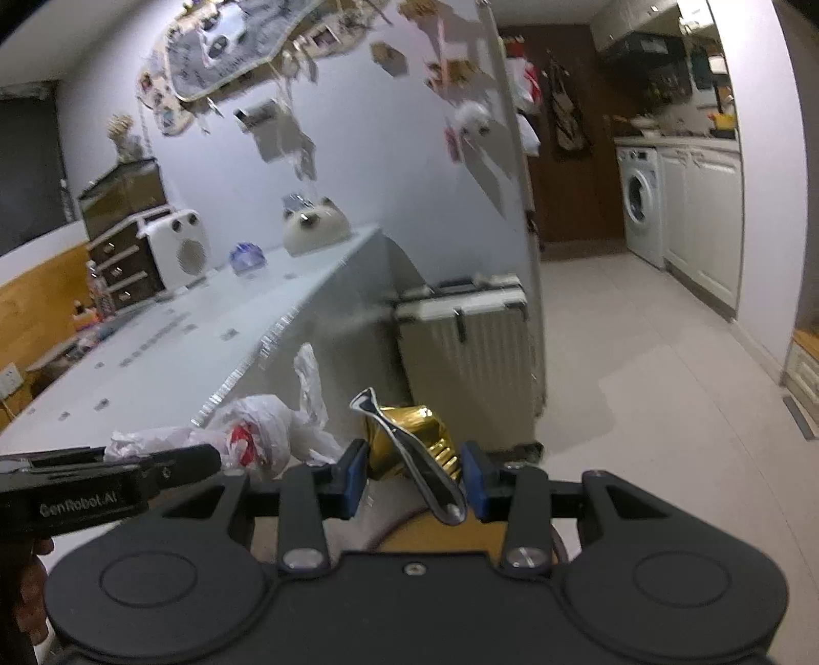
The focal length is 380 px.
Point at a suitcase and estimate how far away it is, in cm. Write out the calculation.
Pixel: (465, 340)
Endpoints: (407, 376), (534, 357)
Apparent size = √((534 - 407)² + (376 - 357)²) = 128 px
Actual size ≈ 34.2 cm
Depth = focal length · actual size / apparent size = 380 · 34.2 / 128 = 101.5 cm
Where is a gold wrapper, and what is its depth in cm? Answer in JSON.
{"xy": [419, 421], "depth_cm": 13.6}
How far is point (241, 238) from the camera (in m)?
1.141
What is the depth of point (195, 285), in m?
1.007
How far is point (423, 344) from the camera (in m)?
0.981
